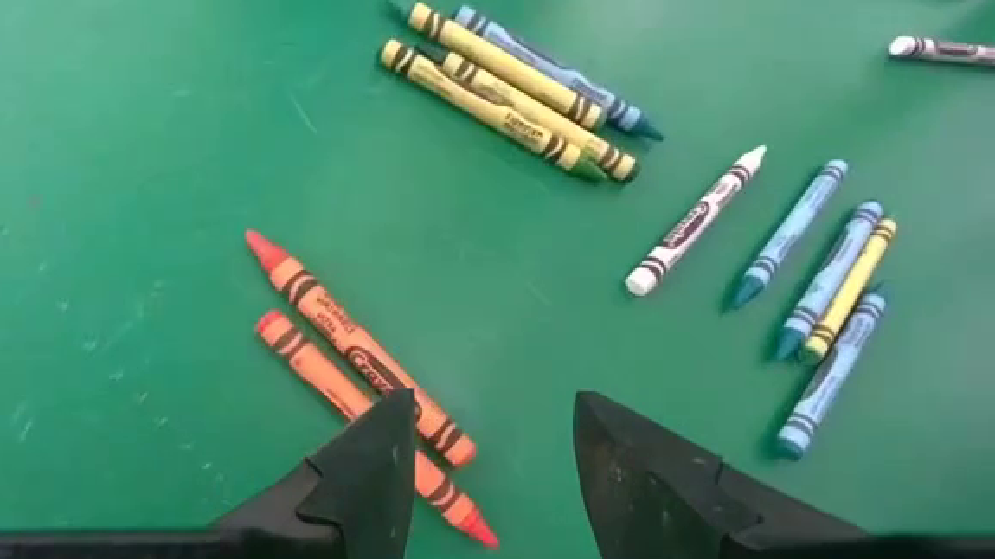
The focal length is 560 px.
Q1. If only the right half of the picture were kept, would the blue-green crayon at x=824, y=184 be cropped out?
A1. no

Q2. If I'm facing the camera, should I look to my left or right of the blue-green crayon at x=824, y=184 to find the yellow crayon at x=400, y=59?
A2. right

